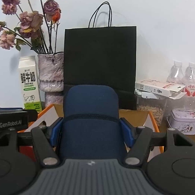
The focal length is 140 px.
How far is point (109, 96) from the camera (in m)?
0.154
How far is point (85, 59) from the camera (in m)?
0.458
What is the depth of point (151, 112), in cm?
42.7
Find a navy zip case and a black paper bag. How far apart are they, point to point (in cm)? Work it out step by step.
Navy zip case: pixel (90, 120), depth ~ 12.3 cm
Black paper bag: pixel (100, 64), depth ~ 44.3 cm
Gap across the image ~ 10.6 cm
Depth gap = 44.3 - 12.3 = 32.0 cm
Straight-line distance = sqrt(gap across the image**2 + depth gap**2) = sqrt(10.6**2 + 32.0**2) = 33.7 cm
